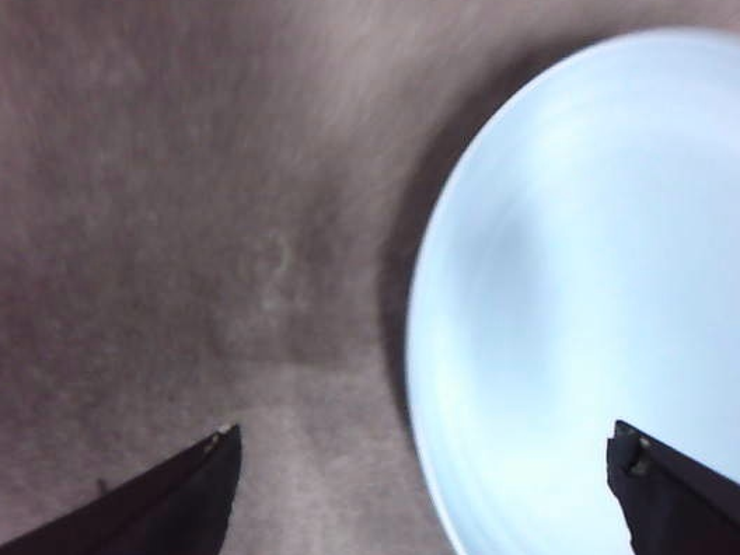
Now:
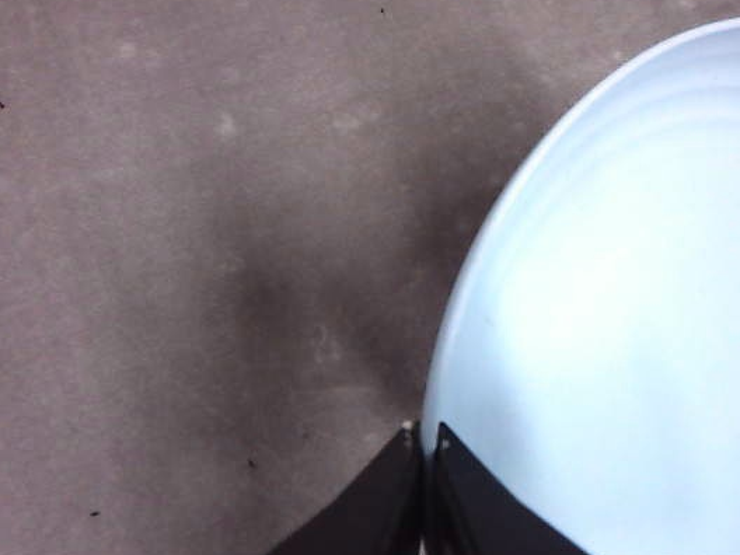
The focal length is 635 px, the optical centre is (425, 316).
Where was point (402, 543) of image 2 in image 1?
on the gripper
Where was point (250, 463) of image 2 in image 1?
[100, 477]
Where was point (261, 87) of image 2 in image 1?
out of view
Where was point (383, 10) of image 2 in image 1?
out of view
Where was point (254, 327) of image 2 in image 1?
[145, 205]
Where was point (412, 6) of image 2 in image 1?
out of view
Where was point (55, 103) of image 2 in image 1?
out of view
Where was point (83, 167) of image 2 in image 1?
out of view
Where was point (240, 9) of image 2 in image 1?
out of view
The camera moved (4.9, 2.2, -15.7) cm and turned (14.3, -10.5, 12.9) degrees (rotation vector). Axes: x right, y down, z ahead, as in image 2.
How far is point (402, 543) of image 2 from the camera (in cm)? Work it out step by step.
Match in image 1: it moves with the camera, so can't triangulate
Depth: about 10.1 cm
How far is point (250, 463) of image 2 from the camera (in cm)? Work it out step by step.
Match in image 1: (100, 477)
Lens distortion: small
Corrected for the turn = (100, 477) rotated by (-14.3, 10.5, -12.9) degrees = (271, 703)
Disparity in y = 703 - 463 = 240 px
Pixels from centre = 703 - 316 = 387 px
Depth = (focal length * move down - pixels from centre * move ahead) / disparity = (635 * 2.2 - 387 * (-15.7)) / 240 = (1397 - (-6075.9)) / 240 = 7472.9 / 240 = 31.1 cm
